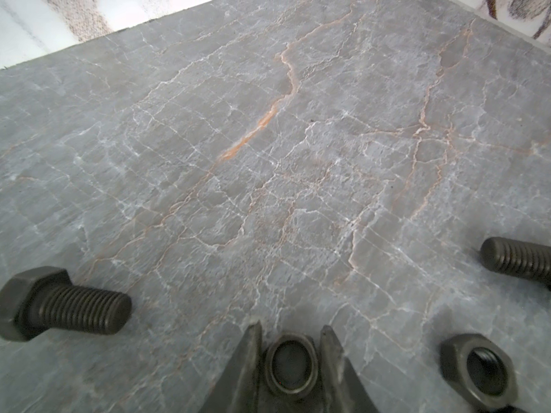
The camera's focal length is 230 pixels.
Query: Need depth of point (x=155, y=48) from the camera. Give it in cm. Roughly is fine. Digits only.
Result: 20
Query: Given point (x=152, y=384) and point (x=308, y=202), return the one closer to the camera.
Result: point (x=152, y=384)
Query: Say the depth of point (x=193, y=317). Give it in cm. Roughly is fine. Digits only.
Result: 11
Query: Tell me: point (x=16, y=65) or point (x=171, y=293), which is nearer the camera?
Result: point (x=171, y=293)
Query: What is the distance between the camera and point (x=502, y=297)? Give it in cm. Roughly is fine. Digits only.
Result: 10
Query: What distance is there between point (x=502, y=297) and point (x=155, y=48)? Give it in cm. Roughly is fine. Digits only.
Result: 28
